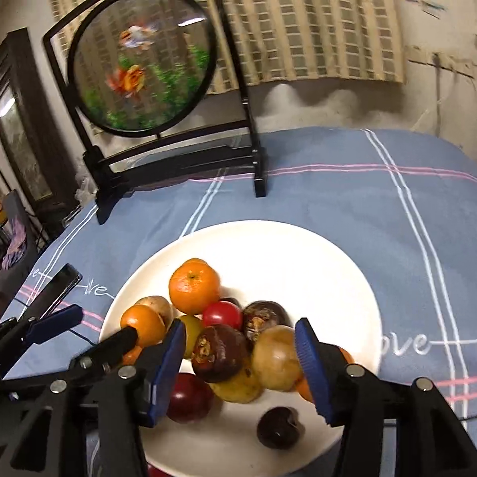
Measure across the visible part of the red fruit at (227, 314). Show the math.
Actual size: about 3.1 cm
Edges: (203, 312), (242, 316)
Size in pixels = sqrt((242 - 203)^2 + (316 - 312)^2) = 39 px
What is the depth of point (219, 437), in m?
0.155
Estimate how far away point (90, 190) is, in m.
1.169
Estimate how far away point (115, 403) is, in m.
0.057
